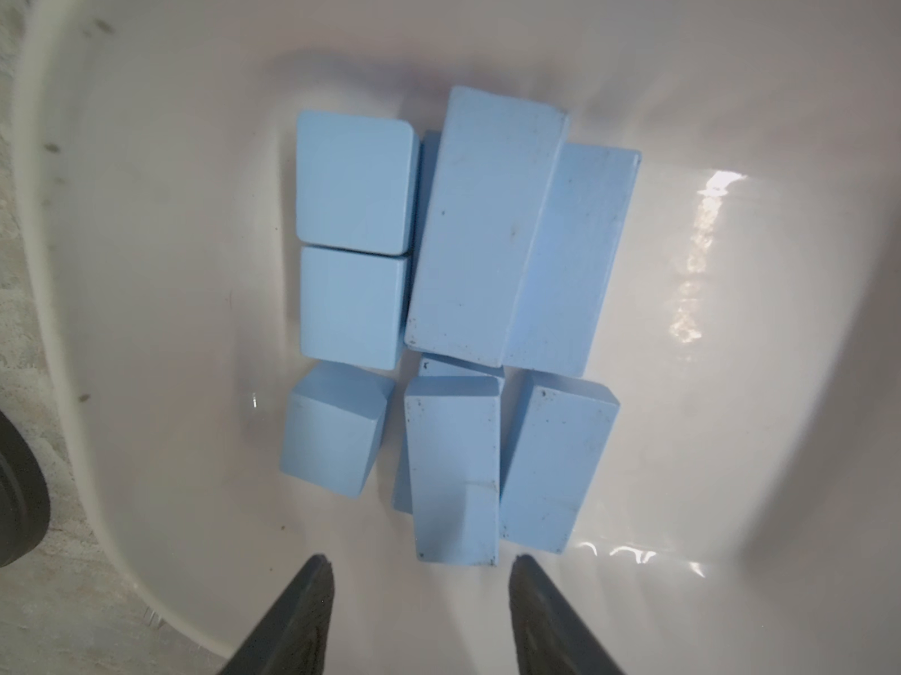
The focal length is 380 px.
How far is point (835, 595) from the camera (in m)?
0.127
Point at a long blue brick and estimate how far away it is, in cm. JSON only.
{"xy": [503, 136], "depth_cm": 9.0}
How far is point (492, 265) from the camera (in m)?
0.099
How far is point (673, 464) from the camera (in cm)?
13.5
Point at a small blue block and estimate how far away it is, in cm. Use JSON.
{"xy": [338, 401], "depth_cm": 11.7}
